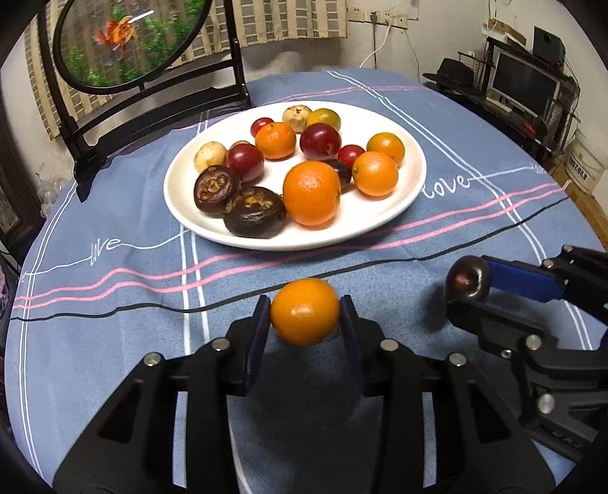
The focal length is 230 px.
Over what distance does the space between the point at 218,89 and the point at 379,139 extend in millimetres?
304

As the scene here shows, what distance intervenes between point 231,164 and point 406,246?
15.9 centimetres

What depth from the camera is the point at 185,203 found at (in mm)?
184

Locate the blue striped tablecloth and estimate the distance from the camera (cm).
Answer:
[114,304], 13.7 cm

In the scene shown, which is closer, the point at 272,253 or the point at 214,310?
the point at 214,310

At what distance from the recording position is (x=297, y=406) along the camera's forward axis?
10.6 centimetres

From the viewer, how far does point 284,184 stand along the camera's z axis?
0.510 feet

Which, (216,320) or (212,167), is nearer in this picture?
(216,320)

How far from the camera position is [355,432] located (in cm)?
9.3

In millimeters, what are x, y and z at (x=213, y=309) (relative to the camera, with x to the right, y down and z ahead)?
(-61, 46, 147)

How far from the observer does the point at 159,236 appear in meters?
0.190

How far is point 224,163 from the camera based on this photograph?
0.209 metres

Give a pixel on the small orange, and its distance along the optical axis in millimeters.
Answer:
(305, 311), 107 millimeters

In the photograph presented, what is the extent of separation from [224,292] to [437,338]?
14.5 cm

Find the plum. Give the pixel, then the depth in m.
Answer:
[466,279], 0.092 m

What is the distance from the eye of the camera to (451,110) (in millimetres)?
320

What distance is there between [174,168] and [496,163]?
1.284 feet

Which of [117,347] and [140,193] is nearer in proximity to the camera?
[117,347]

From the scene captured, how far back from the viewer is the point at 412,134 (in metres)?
0.264

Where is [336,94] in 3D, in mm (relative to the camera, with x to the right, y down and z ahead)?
(59, -261, 354)
